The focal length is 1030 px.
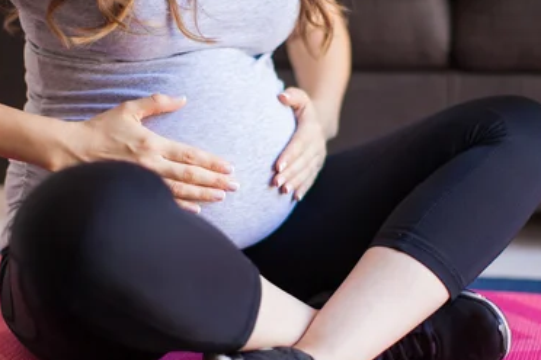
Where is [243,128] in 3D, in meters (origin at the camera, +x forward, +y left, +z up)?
(1.01, 0.03, 0.05)

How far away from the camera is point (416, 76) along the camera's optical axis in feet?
5.51

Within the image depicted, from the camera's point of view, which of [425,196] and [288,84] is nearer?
[425,196]

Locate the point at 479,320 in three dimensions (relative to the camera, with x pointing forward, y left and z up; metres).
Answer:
(1.04, -0.21, -0.14)

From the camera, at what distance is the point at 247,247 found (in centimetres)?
110

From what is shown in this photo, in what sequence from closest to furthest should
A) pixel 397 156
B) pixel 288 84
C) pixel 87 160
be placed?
pixel 87 160 < pixel 397 156 < pixel 288 84

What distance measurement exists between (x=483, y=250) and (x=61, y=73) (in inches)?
17.3

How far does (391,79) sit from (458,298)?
0.69 meters

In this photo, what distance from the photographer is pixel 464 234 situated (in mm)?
975

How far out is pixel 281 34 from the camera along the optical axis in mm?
1087

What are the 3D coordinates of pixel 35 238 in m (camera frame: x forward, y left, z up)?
(0.81, 0.19, -0.05)

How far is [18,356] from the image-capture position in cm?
113

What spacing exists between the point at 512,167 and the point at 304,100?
0.23 meters

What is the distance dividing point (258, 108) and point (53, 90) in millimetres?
202

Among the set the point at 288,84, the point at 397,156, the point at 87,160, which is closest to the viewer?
the point at 87,160

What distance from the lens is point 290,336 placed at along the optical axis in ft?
3.09

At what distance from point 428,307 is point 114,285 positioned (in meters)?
0.32

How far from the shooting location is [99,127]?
935 mm

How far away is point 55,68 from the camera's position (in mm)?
1006

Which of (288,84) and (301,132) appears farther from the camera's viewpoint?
(288,84)

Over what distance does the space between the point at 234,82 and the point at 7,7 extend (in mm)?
298

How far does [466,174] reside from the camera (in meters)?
1.01

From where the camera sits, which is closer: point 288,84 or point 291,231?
point 291,231
